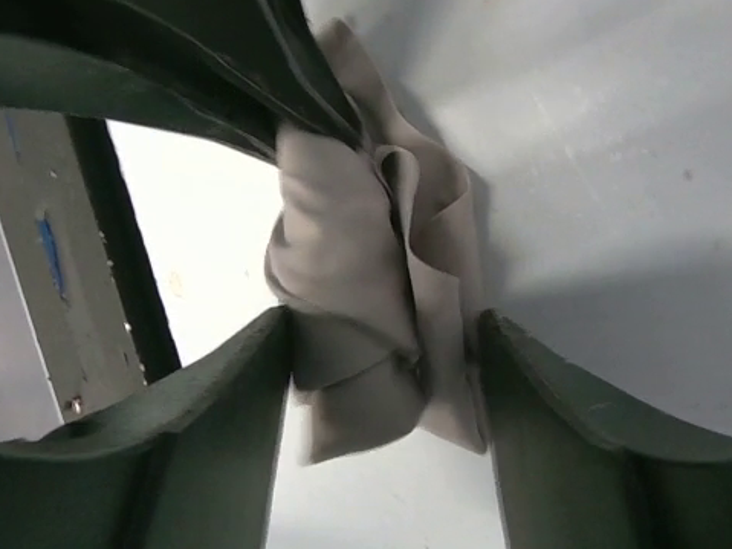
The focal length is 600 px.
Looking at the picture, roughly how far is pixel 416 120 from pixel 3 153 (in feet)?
0.95

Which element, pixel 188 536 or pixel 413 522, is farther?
pixel 413 522

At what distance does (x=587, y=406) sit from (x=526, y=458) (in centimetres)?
2.3

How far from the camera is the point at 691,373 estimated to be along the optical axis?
12.0cm

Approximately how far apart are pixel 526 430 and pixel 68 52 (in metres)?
0.10

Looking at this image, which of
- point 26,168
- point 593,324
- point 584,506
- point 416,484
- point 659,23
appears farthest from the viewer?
point 26,168

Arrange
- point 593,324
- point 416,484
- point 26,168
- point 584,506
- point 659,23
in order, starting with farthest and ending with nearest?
point 26,168 → point 416,484 → point 593,324 → point 659,23 → point 584,506

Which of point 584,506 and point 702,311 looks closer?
point 584,506

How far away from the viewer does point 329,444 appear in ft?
0.45

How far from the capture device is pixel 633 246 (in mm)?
122

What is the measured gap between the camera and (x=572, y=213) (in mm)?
129

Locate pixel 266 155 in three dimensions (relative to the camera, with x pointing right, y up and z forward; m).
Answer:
(-0.024, 0.029, 0.146)

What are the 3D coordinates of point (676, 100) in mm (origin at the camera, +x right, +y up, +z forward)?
(59, 33, 110)

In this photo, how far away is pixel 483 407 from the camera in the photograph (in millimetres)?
149

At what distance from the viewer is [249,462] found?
0.361 ft

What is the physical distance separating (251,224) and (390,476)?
9.6 cm

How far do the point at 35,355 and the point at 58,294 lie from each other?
7.8 cm

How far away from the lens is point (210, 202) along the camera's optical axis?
22.4 cm

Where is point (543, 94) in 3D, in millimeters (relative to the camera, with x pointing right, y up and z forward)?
(39, 39, 127)

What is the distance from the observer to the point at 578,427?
77mm

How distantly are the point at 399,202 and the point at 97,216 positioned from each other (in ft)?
0.64

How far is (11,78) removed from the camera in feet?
0.30
